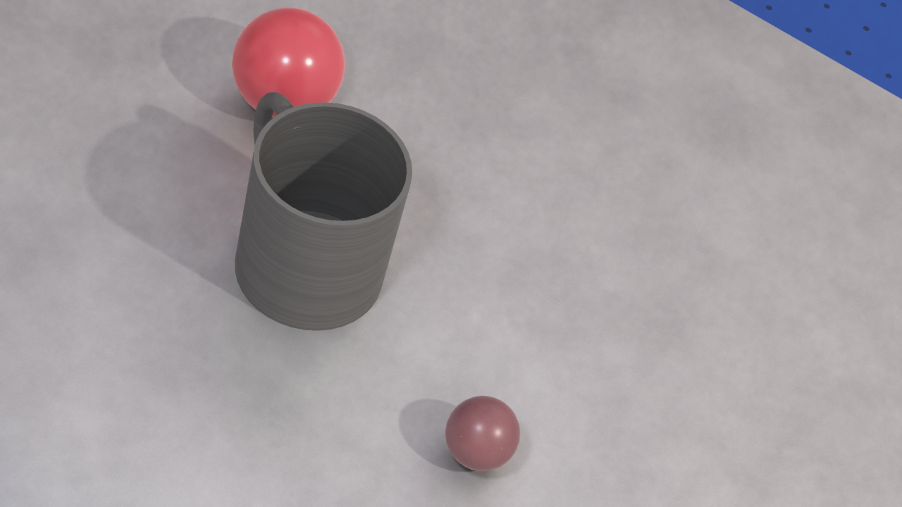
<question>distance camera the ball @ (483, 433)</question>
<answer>97.8 centimeters.</answer>
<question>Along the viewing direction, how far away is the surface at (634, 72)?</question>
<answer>121.5 centimeters.</answer>
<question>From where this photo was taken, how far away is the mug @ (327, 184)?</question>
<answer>106.8 centimeters.</answer>
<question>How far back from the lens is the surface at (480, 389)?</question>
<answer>103.9 centimeters.</answer>
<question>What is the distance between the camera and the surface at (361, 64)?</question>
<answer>117.2 centimeters.</answer>
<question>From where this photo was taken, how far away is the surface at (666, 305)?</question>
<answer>110.2 centimeters.</answer>
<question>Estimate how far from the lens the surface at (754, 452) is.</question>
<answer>104.9 centimeters.</answer>
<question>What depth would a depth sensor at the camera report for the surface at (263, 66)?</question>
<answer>108.3 centimeters.</answer>
